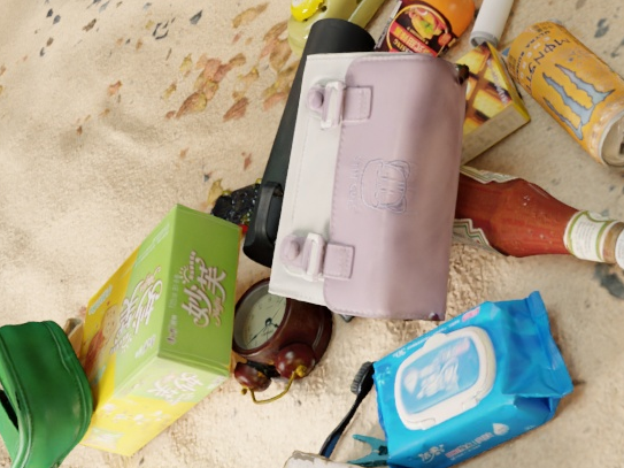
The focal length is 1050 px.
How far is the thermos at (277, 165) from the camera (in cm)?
98.8
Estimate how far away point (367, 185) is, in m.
0.765
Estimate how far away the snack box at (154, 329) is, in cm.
96.7
